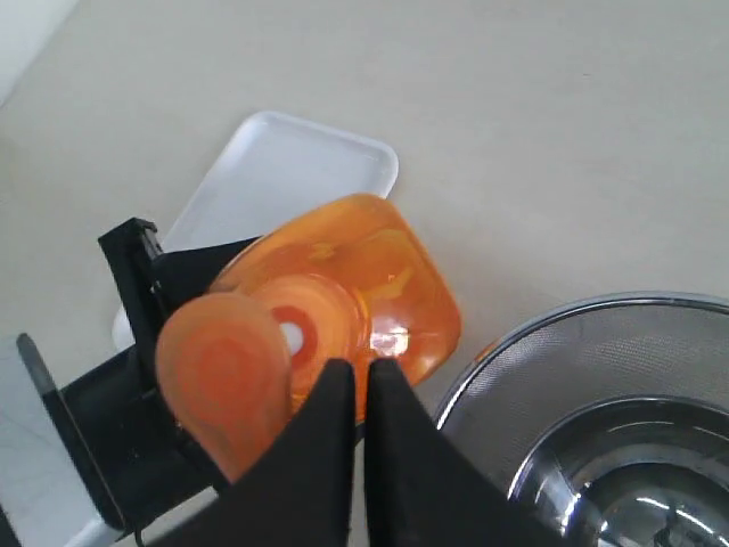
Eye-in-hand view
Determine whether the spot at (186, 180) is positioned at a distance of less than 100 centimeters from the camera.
Yep
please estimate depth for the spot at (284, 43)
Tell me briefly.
Roughly 61.1 centimeters from the viewpoint.
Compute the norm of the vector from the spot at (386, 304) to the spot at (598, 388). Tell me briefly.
Just about 15.7 centimeters.
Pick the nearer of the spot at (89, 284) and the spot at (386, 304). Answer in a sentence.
The spot at (386, 304) is nearer the lens.
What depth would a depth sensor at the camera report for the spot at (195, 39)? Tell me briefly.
About 69.8 centimeters.
